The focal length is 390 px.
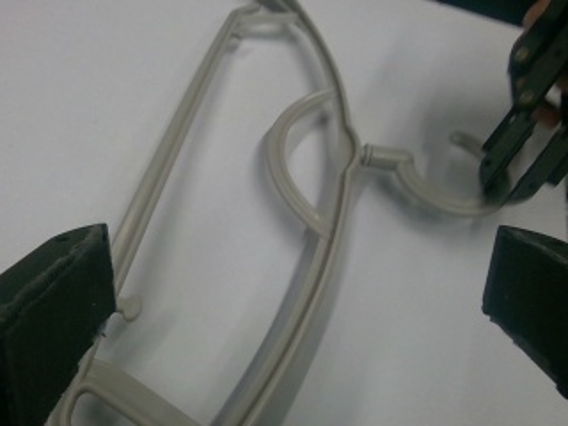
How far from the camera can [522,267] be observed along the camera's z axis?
81mm

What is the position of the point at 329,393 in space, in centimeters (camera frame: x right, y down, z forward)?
(1.8, 7.2, 15.4)

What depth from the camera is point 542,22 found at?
19.5 cm

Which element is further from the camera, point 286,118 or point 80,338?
point 286,118

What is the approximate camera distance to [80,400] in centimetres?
13.5

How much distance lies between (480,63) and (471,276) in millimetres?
256

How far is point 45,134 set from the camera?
0.213 meters

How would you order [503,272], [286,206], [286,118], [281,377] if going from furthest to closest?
1. [286,118]
2. [286,206]
3. [281,377]
4. [503,272]

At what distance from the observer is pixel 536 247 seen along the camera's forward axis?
0.079 metres

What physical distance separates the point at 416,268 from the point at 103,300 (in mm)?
160

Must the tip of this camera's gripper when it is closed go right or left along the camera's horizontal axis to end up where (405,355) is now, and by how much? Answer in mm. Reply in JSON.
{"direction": "right", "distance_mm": 49}

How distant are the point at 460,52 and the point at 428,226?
0.798 feet

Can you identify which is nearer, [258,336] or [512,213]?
[258,336]

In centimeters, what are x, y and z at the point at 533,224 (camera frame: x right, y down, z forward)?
(15.2, 0.7, 24.1)

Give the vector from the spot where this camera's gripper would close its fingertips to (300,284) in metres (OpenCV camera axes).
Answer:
(0.003, 0.028, 0.070)

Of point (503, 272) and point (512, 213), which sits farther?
point (512, 213)

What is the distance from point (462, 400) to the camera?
164 millimetres

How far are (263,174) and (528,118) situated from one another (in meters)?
0.137

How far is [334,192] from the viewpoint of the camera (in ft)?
0.737

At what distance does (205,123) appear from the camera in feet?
0.803

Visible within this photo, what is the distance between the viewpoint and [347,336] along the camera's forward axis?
0.563 feet

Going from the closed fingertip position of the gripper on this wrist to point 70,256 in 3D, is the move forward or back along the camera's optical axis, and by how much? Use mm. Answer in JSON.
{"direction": "back", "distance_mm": 38}

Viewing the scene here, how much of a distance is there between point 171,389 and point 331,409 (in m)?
0.062

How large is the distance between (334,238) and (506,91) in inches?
9.91

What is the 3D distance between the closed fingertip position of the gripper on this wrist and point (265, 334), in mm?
70

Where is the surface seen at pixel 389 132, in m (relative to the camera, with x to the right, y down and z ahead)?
(0.074, -0.057, 0.274)

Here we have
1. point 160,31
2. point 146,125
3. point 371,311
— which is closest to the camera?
point 371,311
